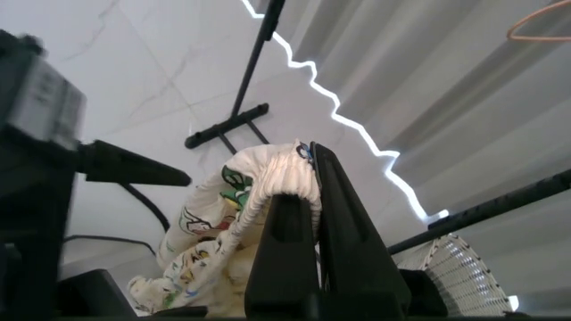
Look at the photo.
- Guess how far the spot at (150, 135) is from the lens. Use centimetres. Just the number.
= 104.4
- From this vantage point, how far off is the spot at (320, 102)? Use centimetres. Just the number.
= 139.3
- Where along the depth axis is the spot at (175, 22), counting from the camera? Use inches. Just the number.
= 52.4
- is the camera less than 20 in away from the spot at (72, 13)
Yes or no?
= No
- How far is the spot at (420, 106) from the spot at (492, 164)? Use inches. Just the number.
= 11.8
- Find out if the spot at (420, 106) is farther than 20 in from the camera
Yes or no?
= Yes
